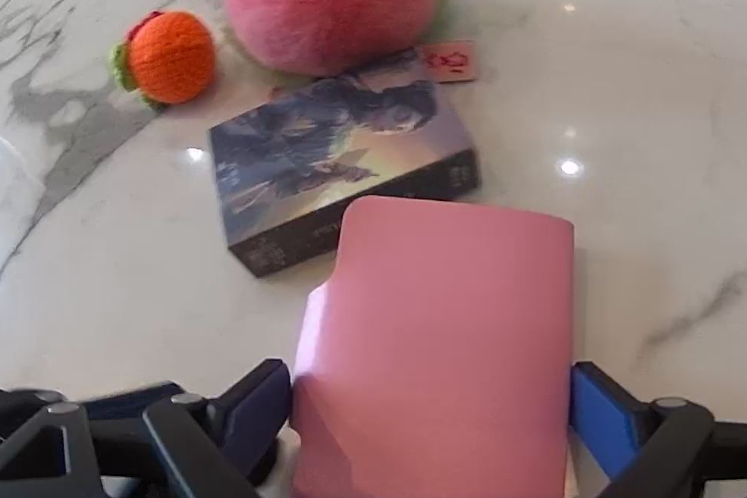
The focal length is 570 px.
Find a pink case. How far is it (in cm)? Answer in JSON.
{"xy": [434, 348], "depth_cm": 13.0}
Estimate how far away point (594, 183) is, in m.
0.194
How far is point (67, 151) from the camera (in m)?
0.246
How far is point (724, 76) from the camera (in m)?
0.211
